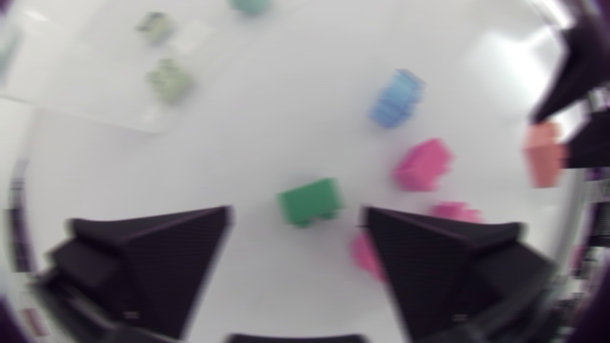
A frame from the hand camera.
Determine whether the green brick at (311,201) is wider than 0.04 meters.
no
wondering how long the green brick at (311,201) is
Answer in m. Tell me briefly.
My estimate is 0.032 meters.
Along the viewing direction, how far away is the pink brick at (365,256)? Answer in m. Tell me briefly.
Around 0.111 meters.
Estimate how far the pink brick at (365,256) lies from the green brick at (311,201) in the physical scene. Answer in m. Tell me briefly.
It comes to 0.047 meters.
